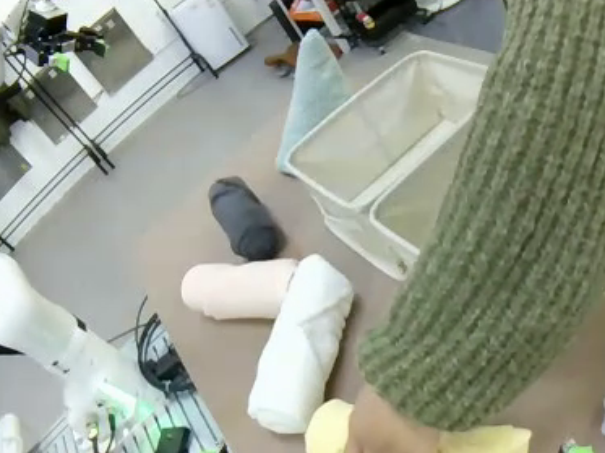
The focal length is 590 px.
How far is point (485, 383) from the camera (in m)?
0.390
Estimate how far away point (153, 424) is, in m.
1.036
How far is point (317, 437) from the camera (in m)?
0.593
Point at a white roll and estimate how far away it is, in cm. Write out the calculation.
Location: (300, 353)
Edge pixels: (276, 430), (326, 262)
Apparent span = √((326 − 276)² + (430 − 262)²) = 175 px
Real span ≈ 22.0 cm
Depth = focal length × real span ÷ apparent span = 590 × 22.0 ÷ 175 = 74.2 cm
